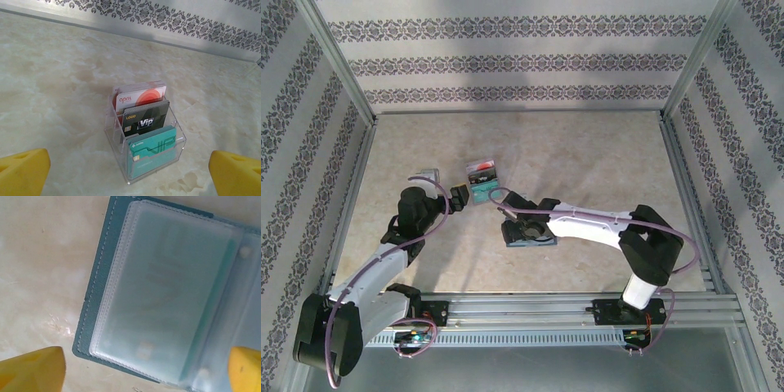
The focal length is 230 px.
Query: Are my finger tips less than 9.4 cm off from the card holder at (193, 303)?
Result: Yes
